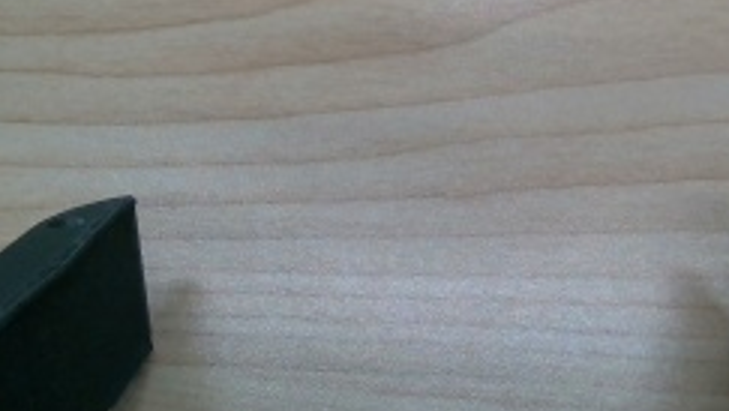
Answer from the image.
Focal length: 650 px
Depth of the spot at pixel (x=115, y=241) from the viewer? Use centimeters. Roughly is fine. It's roughly 8 centimeters from the lens.
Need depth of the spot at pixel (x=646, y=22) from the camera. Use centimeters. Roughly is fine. 12 centimeters from the camera.
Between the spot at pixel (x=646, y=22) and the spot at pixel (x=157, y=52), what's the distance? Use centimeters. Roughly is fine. It comes to 9 centimeters.
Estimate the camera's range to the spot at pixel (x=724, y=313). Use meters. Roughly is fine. About 0.10 meters.
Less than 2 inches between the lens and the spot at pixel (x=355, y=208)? no
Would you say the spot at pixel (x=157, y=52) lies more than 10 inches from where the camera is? no
